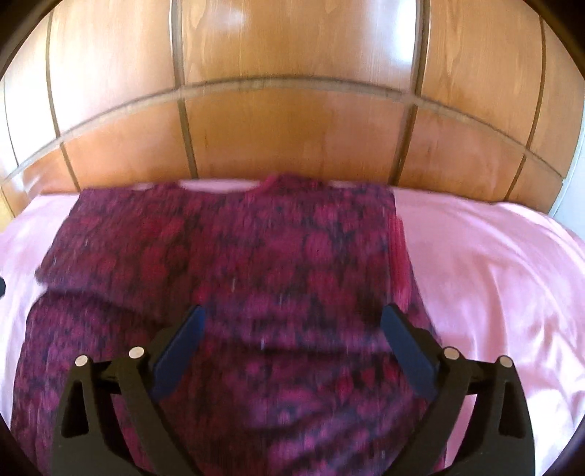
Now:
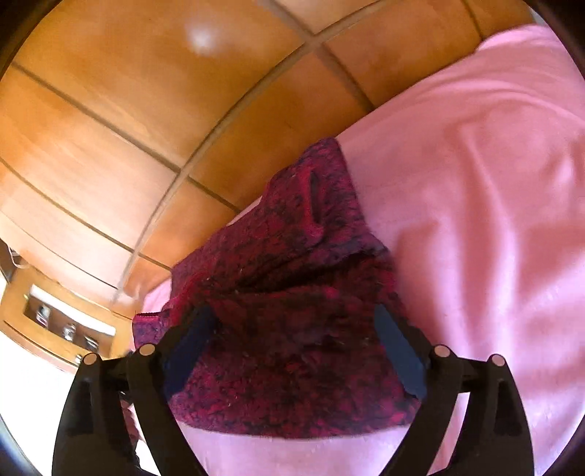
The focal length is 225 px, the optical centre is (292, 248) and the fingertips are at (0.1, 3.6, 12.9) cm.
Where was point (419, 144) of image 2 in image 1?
[453, 256]
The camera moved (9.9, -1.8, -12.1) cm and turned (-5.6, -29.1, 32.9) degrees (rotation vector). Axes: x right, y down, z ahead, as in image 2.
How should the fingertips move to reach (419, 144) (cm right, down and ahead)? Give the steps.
Match in image 1: (453, 256)
Lens distortion: too large to triangulate
Depth by eye ≈ 20.5 cm
Right of the camera ≈ 14.5 cm
Down from the camera ≈ -11.7 cm
Offset = (right, down, depth) - fingertips = (14.5, -11.7, 20.5) - (0.1, 3.6, 12.9) = (14.4, -15.3, 7.6) cm
Is that point where the fingertips would close? no
